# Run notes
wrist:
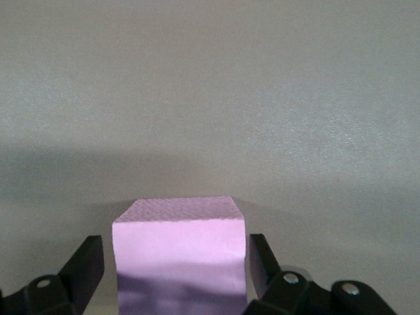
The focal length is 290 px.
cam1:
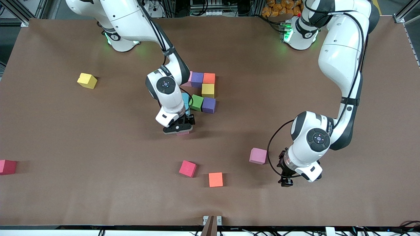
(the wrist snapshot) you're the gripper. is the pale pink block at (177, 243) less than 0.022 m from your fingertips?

No.

